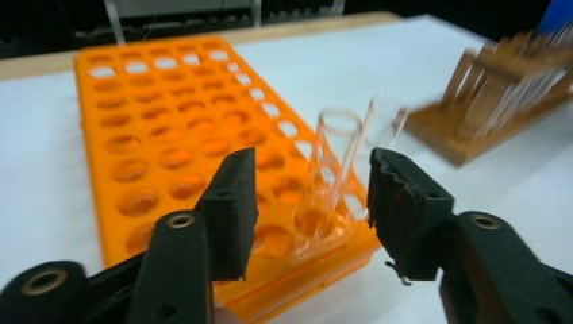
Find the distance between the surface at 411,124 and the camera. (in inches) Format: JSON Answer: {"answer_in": 10.7}
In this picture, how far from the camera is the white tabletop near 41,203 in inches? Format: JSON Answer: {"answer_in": 7.3}
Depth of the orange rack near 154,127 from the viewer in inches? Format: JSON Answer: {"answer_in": 6.9}
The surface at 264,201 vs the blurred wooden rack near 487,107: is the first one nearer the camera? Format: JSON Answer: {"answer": true}
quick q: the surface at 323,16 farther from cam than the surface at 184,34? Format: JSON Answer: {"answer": true}
